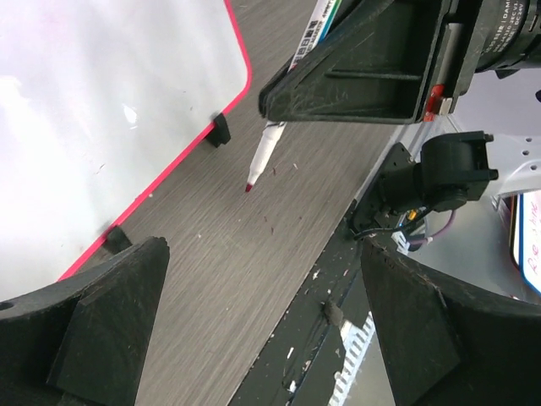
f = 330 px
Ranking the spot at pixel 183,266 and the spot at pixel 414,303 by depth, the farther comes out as the spot at pixel 183,266.
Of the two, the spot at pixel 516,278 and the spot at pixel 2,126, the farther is the spot at pixel 516,278.
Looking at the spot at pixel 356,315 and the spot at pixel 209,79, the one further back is the spot at pixel 356,315.
